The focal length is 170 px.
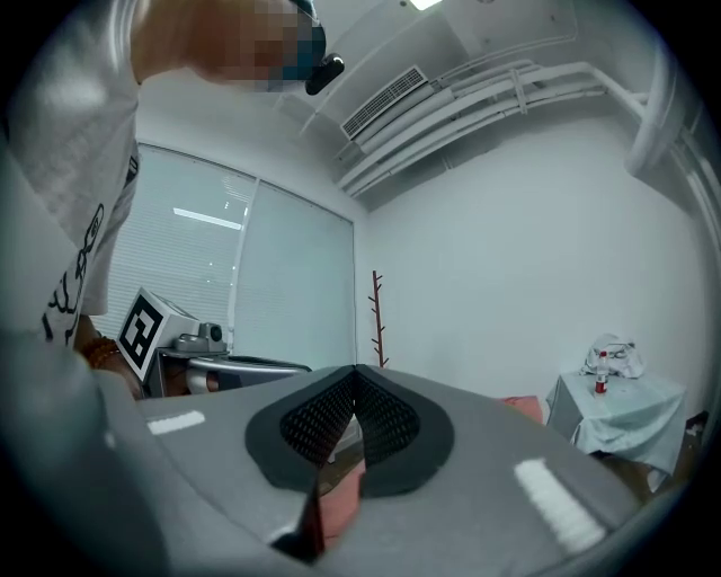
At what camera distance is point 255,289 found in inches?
42.15

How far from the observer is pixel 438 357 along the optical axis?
1292 mm

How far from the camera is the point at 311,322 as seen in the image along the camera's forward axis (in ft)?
4.38

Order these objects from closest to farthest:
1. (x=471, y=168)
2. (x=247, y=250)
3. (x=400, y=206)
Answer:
(x=247, y=250) < (x=471, y=168) < (x=400, y=206)

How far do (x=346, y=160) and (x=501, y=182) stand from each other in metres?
1.75

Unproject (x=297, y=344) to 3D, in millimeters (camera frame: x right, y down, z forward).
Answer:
(-457, 446, 1219)

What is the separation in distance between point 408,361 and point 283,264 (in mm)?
1385

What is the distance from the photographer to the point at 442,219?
56.08 inches

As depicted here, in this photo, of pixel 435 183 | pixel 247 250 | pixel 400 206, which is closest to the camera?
pixel 247 250

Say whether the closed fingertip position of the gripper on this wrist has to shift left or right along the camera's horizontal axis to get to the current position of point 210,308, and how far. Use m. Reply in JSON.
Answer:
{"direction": "left", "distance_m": 0.900}

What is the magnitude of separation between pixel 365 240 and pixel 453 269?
105.2cm

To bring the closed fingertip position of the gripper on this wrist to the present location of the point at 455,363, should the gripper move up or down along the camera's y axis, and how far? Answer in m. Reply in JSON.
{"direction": "down", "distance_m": 0.570}

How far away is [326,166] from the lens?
172.7 cm

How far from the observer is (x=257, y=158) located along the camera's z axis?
45.83 inches

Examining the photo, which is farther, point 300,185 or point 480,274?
point 300,185

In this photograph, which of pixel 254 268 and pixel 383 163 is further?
pixel 383 163

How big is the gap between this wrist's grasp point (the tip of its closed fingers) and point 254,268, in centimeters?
122.8

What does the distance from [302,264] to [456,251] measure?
1298mm

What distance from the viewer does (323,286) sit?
1.48m

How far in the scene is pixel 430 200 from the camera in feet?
4.99

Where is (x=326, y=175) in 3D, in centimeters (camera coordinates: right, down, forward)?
(-35.9, -124.3, 170.7)

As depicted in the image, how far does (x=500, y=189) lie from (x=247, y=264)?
203.9 centimetres

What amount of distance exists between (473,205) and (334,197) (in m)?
1.39

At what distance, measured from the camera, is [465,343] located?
3.810 ft

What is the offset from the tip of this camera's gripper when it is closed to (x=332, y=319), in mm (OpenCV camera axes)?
(-217, 248, 1382)

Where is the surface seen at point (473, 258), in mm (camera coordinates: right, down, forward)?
(922, -216, 1200)

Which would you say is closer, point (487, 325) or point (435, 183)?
point (487, 325)
